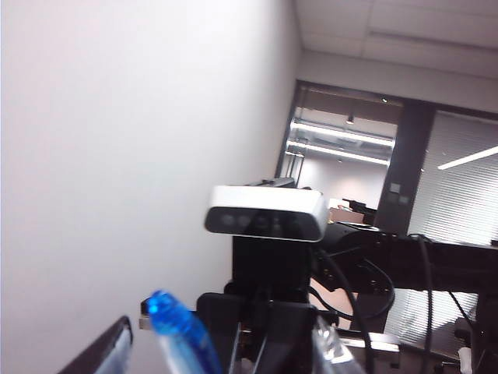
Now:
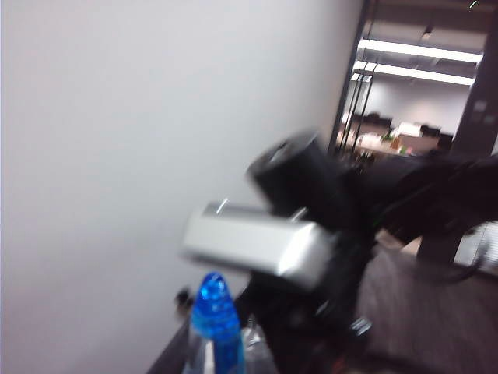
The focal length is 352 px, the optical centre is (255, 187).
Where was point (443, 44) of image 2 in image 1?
[363, 130]
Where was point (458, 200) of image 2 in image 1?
moved
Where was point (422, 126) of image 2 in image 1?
[351, 201]
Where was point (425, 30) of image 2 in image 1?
[347, 119]
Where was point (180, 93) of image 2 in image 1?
[115, 174]
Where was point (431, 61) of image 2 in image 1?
[355, 143]
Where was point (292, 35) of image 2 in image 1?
[228, 121]
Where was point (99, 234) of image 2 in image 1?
[13, 319]
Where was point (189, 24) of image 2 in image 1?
[128, 113]
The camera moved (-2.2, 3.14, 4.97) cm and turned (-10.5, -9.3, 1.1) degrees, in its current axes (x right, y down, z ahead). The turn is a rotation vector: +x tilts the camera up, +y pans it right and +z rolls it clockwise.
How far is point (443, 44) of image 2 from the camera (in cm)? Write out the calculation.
Same point in image 1: (363, 130)
Lens distortion: small
Without the rotation = (363, 130) rotated by (10.5, 9.3, -1.1) degrees = (435, 51)
Disparity in x = 435 - 443 = -8 px, too small to triangulate
Depth by eye ≈ 232.4 cm
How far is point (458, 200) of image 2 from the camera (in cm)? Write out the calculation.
Same point in image 1: it moved, so can't triangulate
Depth by eye ≈ 26.0 cm
